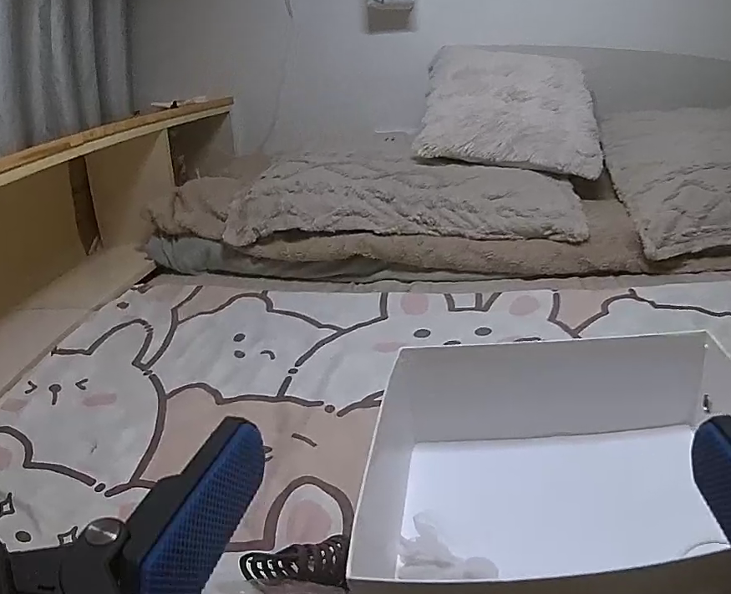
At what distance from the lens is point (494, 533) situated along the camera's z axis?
392 mm

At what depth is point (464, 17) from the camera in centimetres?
109.5

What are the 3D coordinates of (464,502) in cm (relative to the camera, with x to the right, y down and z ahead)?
(8.2, 18.6, 43.1)

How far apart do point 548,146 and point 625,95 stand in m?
0.380

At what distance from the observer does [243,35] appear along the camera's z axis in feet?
3.961

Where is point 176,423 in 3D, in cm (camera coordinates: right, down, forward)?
(-23.0, 14.9, 57.4)

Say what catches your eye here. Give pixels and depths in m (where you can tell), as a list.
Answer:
- wooden shelf (20, 204)
- crumpled white mesh wad (434, 550)
- white open box (546, 388): 0.464 m
- black comb (296, 559): 0.316 m

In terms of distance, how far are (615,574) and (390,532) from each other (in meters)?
0.189

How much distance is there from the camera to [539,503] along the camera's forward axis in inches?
16.20

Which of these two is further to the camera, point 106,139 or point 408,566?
point 106,139

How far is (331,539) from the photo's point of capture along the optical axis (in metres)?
0.390

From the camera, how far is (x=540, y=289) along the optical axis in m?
0.807

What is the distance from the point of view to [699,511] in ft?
1.148

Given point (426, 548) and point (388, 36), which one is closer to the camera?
point (426, 548)

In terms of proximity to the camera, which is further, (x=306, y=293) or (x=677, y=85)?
(x=677, y=85)

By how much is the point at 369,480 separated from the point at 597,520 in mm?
208

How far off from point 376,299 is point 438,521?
0.457 m

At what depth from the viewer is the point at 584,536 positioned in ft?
1.195
